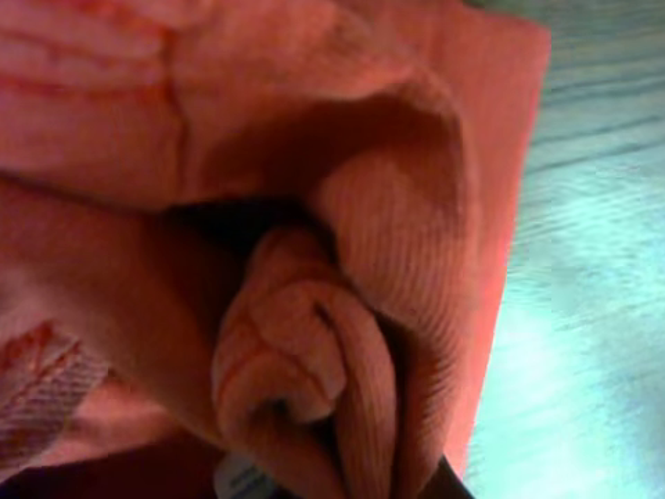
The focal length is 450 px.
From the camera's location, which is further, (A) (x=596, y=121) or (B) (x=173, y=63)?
(A) (x=596, y=121)

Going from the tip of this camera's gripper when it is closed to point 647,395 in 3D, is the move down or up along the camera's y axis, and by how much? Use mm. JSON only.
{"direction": "down", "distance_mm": 36}

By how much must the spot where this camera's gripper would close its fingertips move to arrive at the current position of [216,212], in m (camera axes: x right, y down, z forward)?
(-0.040, -0.044, 0.035)

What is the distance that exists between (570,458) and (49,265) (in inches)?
8.94

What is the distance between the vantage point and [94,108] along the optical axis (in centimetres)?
11.1

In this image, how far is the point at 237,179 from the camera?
0.123 m

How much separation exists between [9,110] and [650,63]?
0.591 ft

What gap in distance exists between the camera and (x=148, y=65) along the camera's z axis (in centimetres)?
10.9

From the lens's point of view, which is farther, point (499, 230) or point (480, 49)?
point (499, 230)

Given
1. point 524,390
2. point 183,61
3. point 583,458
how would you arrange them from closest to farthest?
point 183,61, point 524,390, point 583,458

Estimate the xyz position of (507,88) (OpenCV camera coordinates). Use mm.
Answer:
(52, -48, 129)

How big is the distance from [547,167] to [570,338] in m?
0.076

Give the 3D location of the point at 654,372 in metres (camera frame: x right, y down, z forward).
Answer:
(0.149, 0.057, 0.193)

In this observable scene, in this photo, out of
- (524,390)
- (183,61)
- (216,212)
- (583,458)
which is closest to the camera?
(183,61)

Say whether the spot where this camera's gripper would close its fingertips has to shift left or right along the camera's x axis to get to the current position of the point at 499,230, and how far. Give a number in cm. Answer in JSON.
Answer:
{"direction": "right", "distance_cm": 4.8}

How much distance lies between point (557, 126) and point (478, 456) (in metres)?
0.144

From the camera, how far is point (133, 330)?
4.46 inches

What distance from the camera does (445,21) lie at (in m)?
0.119

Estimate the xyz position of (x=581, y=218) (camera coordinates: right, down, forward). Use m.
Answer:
(0.090, -0.011, 0.154)

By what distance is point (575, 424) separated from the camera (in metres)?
0.198

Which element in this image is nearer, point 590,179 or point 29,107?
point 29,107

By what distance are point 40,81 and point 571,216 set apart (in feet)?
0.525

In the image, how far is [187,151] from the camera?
118 mm

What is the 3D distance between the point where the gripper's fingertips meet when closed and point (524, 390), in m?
0.117

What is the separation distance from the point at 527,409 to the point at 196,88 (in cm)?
17.7

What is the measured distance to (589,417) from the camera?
0.647ft

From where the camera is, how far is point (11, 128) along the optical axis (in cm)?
10.9
